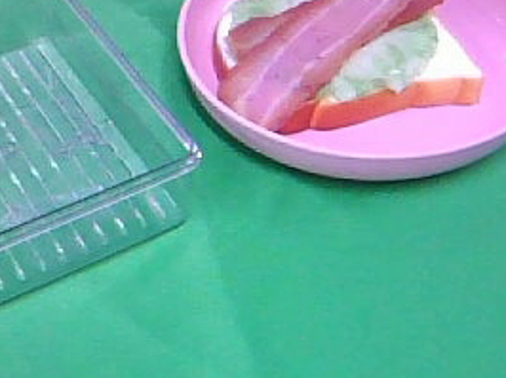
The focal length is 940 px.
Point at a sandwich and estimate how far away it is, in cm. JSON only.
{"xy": [335, 46], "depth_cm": 51.1}
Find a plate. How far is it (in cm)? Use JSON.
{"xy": [493, 12], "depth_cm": 55.7}
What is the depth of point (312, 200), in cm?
48.2
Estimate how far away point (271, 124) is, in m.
0.493
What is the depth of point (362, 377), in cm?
41.4
